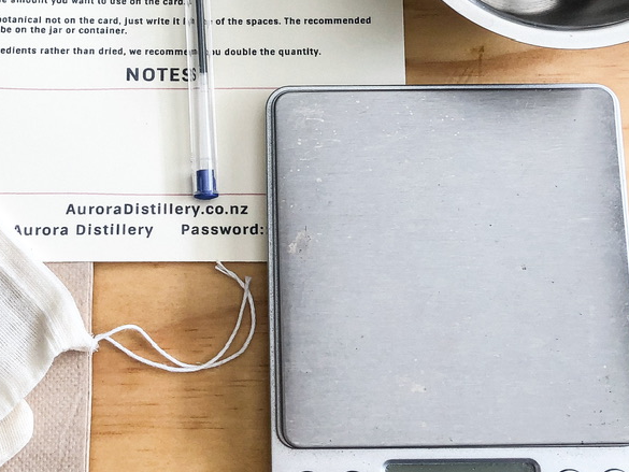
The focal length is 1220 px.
I'd like to know the distance between the drawstring cord at pixel [193, 366] and the digital kitchen scale at pixel [453, 312]. Roughly is fine.
Answer:
3 inches
How far away does the digital kitchen scale at pixel [453, 312] sit from the point where this was shot? Roughly is fine.
Answer:
14 inches
How far into the scene is the drawstring cord at pixel [193, 366], counting from the camera? Roughly is fine.
Answer:
15 inches
